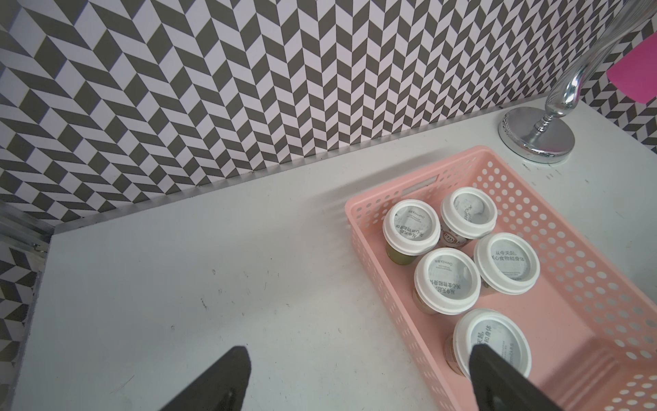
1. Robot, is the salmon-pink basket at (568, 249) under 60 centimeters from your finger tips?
Yes.
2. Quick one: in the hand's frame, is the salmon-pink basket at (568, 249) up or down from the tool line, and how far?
Down by 8.1 centimeters.
